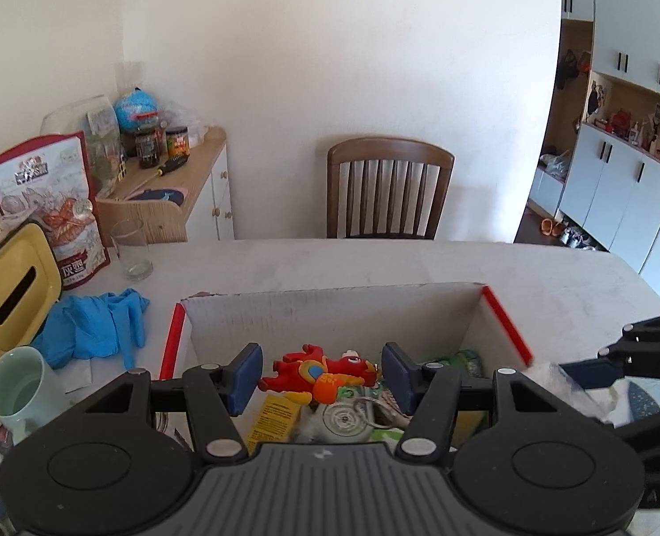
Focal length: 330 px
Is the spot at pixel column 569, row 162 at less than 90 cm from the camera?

Nope

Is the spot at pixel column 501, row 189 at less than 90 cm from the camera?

Nope

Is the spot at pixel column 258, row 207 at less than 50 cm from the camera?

Nope

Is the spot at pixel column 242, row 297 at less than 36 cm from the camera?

Yep

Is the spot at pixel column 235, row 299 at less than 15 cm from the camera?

Nope

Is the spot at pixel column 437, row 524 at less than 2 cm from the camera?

Nope

